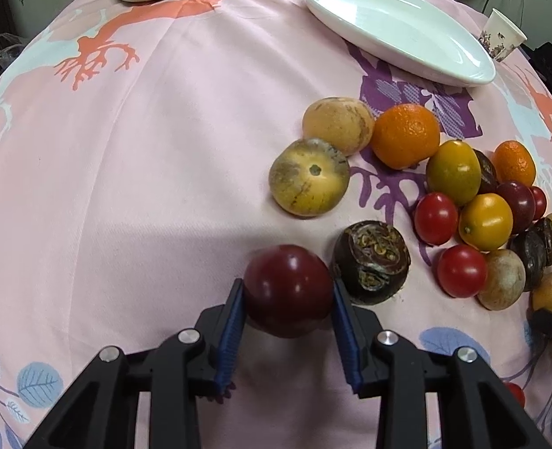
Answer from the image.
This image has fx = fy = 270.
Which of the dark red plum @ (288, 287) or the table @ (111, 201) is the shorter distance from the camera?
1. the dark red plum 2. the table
1. the dark red plum
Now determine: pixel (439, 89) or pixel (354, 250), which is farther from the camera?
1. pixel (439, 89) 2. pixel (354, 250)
1. pixel (439, 89)
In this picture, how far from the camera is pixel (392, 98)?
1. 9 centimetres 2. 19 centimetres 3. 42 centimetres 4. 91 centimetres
2. 19 centimetres
